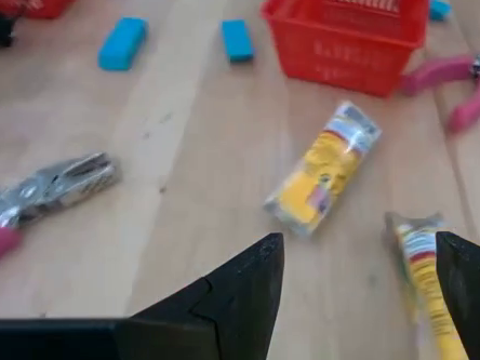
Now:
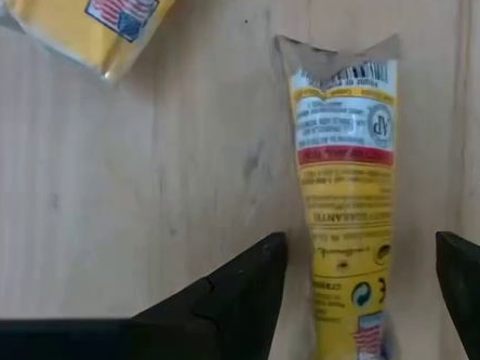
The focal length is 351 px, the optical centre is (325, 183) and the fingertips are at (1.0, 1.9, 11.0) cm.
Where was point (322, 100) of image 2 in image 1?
[418, 233]
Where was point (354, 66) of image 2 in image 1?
[426, 220]
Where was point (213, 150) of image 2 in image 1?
[349, 273]
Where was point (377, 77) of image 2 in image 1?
[437, 225]
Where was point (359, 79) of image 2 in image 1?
[430, 226]
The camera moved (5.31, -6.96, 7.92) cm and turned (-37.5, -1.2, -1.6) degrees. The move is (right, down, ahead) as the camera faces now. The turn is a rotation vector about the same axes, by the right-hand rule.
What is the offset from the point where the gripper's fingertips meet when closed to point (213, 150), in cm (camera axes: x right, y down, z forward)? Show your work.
In image 1: (349, 273)
Lens distortion: small
Without the rotation = (349, 273) rotated by (37.5, 1.2, 1.6) degrees = (359, 34)
Disparity in x = 359 - 213 = 146 px
Pixels from centre = 359 - 325 = 34 px
Depth = (focal length * move right - pixels from centre * move ahead) / disparity = (351 * 5.31 - 34 * 7.92) / 146 = (1863.81 - 269.28) / 146 = 1594.53 / 146 = 10.9 cm
Right of the camera = (x - centre x) * depth / focal length = (213 - 325) * 10.9 / 351 = -3.5 cm
Down from the camera = (y - centre y) * depth / focal length = (150 - 183) * 10.9 / 351 = -1.0 cm
Offset = (right, down, depth) - fingertips = (-3.5, -1.0, 10.9) - (1.0, 1.9, 11.0) = (-4.5, -2.9, -0.1) cm
If I closed now, would that point be between the fingertips? no
